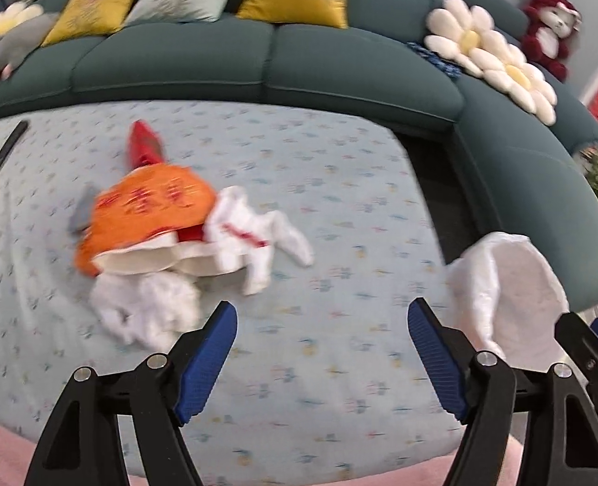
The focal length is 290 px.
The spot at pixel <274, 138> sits 16.8 inches from the camera.
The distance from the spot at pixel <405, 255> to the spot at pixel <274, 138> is 10.3 inches.
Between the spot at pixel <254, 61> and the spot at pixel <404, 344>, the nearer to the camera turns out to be the spot at pixel <404, 344>.
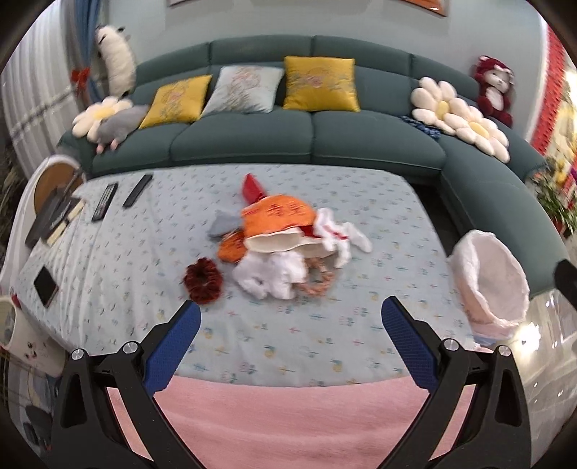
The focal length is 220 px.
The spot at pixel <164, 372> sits 2.6 inches from the camera.
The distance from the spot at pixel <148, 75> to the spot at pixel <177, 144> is 39.6 inches.
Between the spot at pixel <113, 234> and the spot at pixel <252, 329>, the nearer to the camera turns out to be the spot at pixel <252, 329>.
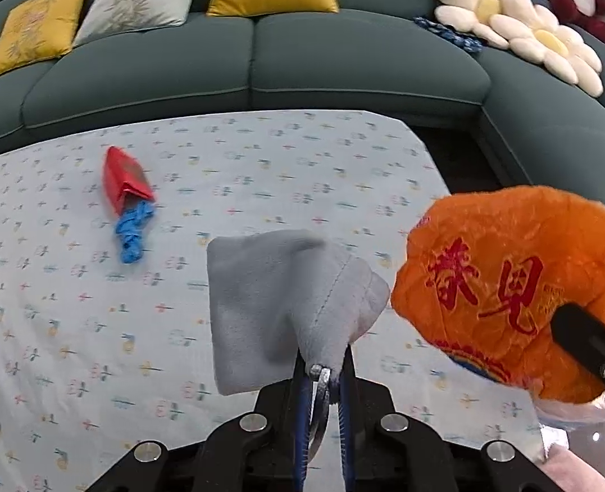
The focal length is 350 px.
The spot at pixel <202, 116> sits 19.7 inches from the camera.
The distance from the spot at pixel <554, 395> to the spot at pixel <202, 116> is 21.4 inches.
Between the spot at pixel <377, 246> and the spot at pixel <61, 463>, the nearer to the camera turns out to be the spot at pixel <61, 463>.
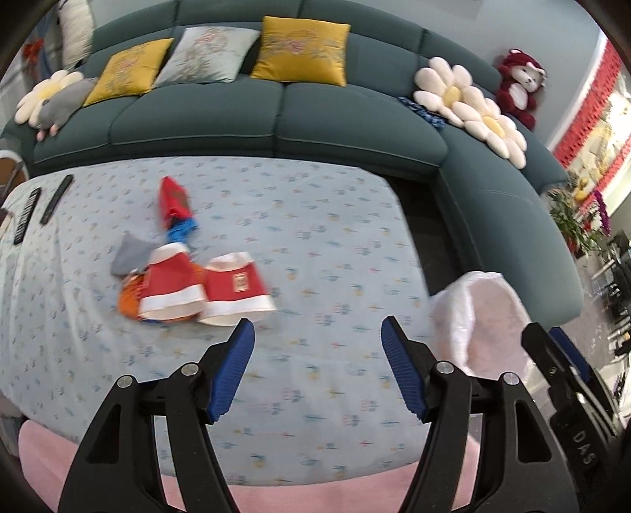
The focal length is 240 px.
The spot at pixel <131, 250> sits 11.6 inches from the camera.
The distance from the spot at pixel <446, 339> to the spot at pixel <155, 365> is 15.5 inches.
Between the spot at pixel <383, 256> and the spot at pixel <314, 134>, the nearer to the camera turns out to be the spot at pixel <383, 256>.
